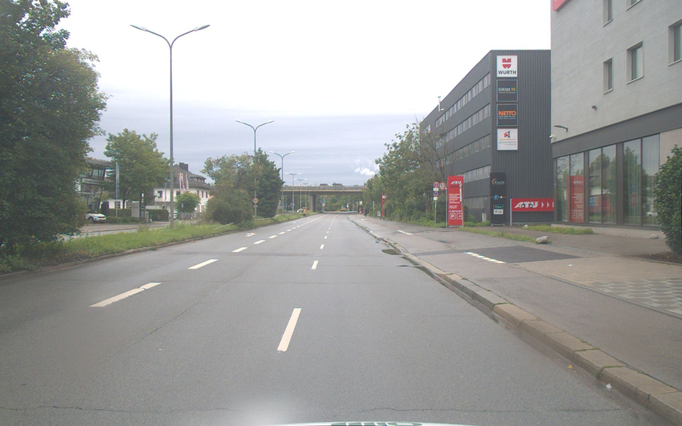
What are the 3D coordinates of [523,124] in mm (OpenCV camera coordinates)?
(12976, -5927, 42070)

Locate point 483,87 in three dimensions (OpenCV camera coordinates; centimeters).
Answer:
(1068, -906, 4453)

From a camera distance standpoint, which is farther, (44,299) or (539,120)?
(539,120)

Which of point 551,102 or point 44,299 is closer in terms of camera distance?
point 44,299

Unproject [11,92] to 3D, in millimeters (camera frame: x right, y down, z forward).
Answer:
(-6797, -2269, 11635)

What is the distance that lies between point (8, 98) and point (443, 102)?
172 ft

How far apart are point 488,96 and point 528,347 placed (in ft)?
127

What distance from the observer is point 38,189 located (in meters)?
13.9

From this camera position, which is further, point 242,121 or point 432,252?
point 242,121

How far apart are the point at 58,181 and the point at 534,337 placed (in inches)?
470

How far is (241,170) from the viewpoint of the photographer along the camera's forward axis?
47.4 metres

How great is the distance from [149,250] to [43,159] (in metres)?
8.28

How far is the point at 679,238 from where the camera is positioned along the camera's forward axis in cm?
1305

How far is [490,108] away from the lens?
42143 mm

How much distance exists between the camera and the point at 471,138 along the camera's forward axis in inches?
1903

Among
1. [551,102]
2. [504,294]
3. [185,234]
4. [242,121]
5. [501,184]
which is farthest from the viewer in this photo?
[242,121]

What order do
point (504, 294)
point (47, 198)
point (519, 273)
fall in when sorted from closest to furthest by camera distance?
1. point (504, 294)
2. point (519, 273)
3. point (47, 198)

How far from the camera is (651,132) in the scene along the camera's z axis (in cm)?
2383

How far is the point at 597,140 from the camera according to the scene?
28.7 metres

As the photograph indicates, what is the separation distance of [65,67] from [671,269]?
13786 mm

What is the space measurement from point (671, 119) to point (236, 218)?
29.0m

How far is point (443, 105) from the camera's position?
6067 cm

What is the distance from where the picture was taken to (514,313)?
822 centimetres
